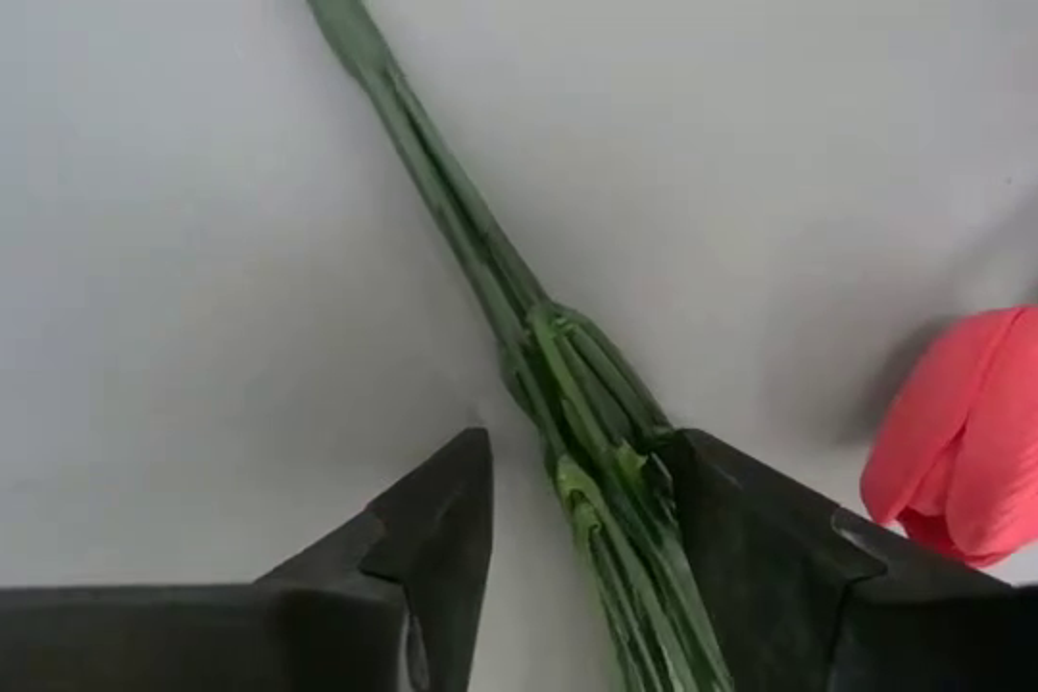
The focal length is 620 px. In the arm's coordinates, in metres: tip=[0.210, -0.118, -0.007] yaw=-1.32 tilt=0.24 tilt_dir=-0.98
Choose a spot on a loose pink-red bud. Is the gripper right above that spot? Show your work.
Loose pink-red bud: at (990, 433)
Spot straight below the gripper: (582, 460)
Error right in the image ≈ 0.063 m
Error up in the image ≈ 0.008 m
Image right, in the arm's axes = (cos(yaw), sin(yaw)) = (cos(-1.32), sin(-1.32)) = (0.248, -0.969)
Image up, in the arm's axes = (-sin(yaw), cos(yaw)) = (0.969, 0.248)
Move = error right × image right + error up × image up = 0.063 × (0.248, -0.969) + 0.008 × (0.969, 0.248) = (0.023, -0.059) m
Target = tip + move = (0.210, -0.118) + (0.023, -0.059) = (0.233, -0.177) m
Length of the move = √(0.023² + (-0.059)²) = 0.063 m
Lined up (within 0.02 m)? 0.063 ≥ 0.02, so no
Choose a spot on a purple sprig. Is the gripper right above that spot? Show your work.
Purple sprig: at (587, 433)
Spot straight below the gripper: (582, 460)
Error right in the image ≈ 0.000 m
Error up in the image ≈ 0.006 m
Image right, in the arm's axes = (cos(yaw), sin(yaw)) = (cos(-1.32), sin(-1.32)) = (0.248, -0.969)
Image up, in the arm's axes = (-sin(yaw), cos(yaw)) = (0.969, 0.248)
Move = error right × image right + error up × image up = 0.000 × (0.248, -0.969) + 0.006 × (0.969, 0.248) = (0.006, 0.001) m
Target = tip + move = (0.210, -0.118) + (0.006, 0.001) = (0.216, -0.117) m
Length of the move = √(0.006² + 0.001²) = 0.006 m
Lined up (within 0.02 m)? 0.006 < 0.02, so yes
